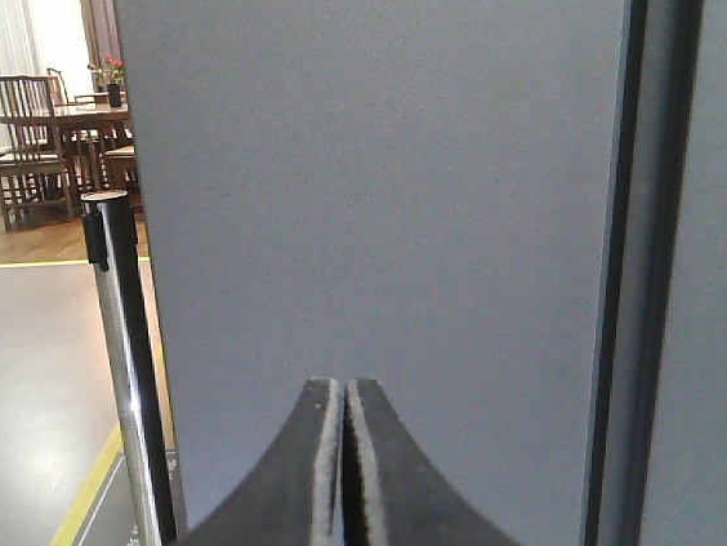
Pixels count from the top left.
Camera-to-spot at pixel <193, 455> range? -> 56.0 cm
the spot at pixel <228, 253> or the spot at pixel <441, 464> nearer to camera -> the spot at pixel <228, 253>
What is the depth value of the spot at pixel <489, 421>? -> 58.0 cm
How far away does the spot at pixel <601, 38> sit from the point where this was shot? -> 47.1 cm
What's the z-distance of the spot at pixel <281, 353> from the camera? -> 53.8 cm
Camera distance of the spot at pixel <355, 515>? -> 8.9 cm
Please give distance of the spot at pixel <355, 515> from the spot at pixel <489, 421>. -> 51.3 cm
